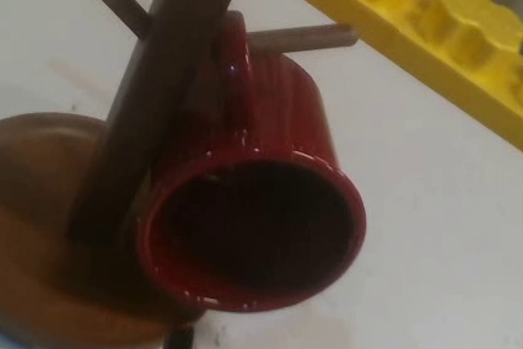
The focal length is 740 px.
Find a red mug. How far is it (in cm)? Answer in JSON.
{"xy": [252, 223], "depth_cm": 38.1}
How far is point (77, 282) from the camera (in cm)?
35.2
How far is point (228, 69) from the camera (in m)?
0.291
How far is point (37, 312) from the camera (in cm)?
33.3
